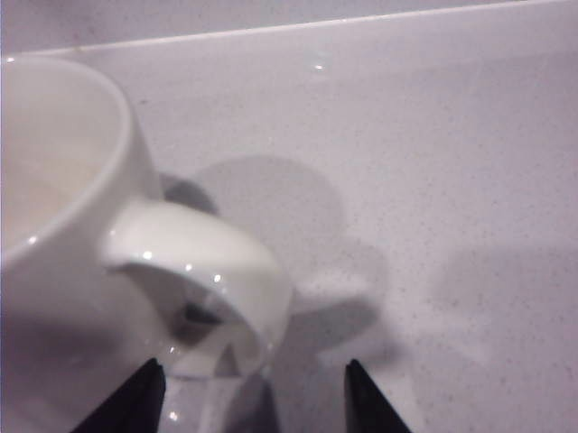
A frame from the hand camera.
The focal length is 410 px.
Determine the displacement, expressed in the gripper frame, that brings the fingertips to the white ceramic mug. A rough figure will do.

left: 3cm, up: 3cm, forward: 1cm

